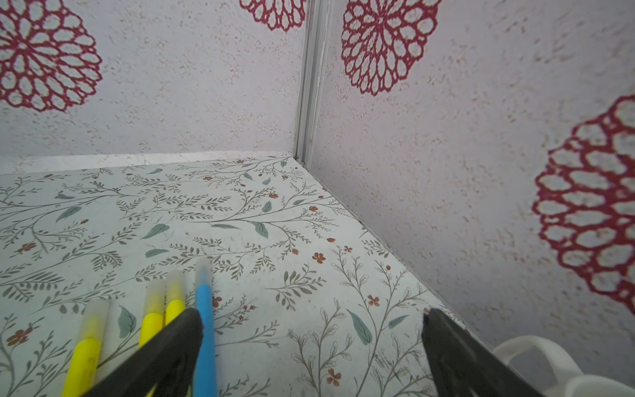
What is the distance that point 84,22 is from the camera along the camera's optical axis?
34.3 cm

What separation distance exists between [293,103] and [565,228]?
517 millimetres

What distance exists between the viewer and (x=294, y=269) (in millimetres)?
278

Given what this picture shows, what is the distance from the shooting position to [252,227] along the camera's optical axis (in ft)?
1.071

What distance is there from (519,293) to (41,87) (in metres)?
0.716

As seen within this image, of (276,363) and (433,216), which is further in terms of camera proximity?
(433,216)

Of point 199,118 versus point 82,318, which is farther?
point 199,118

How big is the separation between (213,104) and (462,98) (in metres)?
0.452

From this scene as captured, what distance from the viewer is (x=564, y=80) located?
0.684 ft

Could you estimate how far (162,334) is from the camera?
7.6 centimetres

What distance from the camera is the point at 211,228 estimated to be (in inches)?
12.35

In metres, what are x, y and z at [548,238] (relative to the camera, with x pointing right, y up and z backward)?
(0.230, -0.037, -0.235)

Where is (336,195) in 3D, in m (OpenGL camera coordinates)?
(0.044, 0.008, -0.532)

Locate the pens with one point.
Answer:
(205, 323)

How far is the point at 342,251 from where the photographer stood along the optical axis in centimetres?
31.5

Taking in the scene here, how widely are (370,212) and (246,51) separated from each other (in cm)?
39.7

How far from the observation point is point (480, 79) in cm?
26.3

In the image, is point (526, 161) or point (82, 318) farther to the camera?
point (526, 161)
